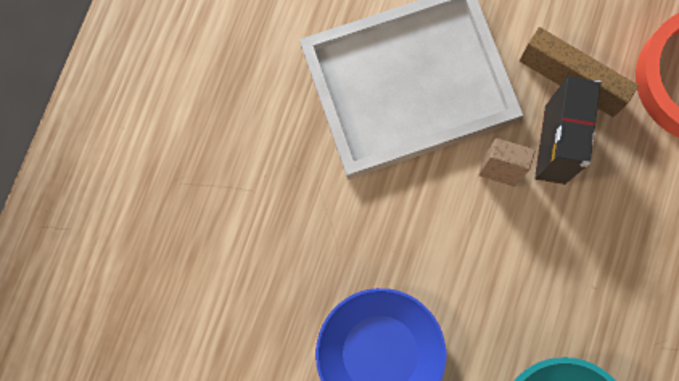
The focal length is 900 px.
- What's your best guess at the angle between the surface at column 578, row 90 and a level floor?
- around 0 degrees
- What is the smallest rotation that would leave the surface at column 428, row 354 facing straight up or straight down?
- around 45 degrees
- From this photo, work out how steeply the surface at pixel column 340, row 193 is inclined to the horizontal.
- around 0 degrees
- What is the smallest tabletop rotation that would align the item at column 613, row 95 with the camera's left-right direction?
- around 33 degrees
